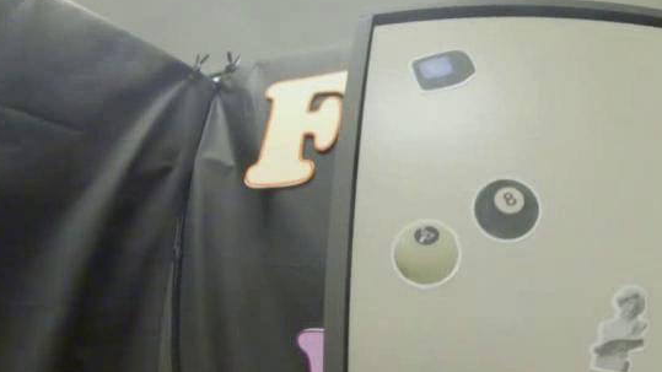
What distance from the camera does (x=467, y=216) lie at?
0.239 m

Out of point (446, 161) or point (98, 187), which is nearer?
point (446, 161)

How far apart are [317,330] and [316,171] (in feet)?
1.179

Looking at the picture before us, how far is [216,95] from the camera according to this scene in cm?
109.7

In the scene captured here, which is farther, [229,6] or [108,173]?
[229,6]

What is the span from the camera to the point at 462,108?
0.271m

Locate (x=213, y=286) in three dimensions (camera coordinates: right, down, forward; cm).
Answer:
(-26.6, 23.7, 83.5)

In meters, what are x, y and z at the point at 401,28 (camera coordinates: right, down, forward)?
(0.052, -0.161, 0.328)

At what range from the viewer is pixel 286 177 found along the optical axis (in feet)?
2.782

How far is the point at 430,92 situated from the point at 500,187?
10.0 cm

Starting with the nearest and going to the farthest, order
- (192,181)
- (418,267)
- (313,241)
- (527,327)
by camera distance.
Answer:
(527,327), (418,267), (313,241), (192,181)

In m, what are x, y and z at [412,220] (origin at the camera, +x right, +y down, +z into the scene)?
(0.051, 0.025, 0.251)

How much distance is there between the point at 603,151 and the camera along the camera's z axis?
0.221 metres

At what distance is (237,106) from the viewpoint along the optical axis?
103.1 centimetres

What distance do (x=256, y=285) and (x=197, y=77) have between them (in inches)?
27.40

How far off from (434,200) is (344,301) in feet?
0.307

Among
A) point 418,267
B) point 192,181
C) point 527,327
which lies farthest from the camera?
point 192,181

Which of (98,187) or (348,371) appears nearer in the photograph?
(348,371)

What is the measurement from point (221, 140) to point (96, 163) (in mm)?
330

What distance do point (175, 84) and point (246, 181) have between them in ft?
1.333

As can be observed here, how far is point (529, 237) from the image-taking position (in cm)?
21.8

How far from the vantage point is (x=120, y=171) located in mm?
829

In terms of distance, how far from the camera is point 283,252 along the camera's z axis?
2.592 ft
